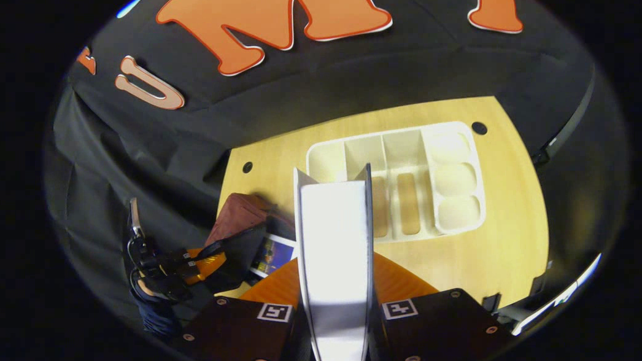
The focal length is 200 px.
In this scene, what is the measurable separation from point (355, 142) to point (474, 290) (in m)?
0.530

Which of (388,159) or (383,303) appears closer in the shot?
(383,303)

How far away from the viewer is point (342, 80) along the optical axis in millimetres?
403

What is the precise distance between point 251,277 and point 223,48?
0.687m

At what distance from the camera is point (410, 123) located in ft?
1.797

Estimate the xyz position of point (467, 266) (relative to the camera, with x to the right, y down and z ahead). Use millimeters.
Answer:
(353, 246, 345)

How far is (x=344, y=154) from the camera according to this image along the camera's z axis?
425mm

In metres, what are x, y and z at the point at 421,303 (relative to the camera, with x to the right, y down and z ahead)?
(0.042, 0.061, 0.062)

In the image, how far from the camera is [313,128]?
0.685 metres

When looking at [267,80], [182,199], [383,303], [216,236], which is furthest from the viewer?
[182,199]

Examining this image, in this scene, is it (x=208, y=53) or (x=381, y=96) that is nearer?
(x=208, y=53)

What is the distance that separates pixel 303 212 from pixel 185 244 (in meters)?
1.269

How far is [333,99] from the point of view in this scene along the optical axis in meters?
0.485

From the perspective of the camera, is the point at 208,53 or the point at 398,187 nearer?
the point at 208,53

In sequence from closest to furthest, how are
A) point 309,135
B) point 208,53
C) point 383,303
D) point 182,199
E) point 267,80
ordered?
point 383,303
point 208,53
point 267,80
point 309,135
point 182,199

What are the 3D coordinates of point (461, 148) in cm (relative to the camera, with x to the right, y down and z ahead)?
(27.7, -6.9, 32.0)

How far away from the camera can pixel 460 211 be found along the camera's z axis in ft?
0.976

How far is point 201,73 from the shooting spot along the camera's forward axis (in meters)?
0.334

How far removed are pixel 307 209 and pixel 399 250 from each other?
1.425 feet

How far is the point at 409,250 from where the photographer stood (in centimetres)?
43.0

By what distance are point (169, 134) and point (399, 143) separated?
0.856 m

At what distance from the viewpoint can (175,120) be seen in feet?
1.785

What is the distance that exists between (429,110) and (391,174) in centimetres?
28.4
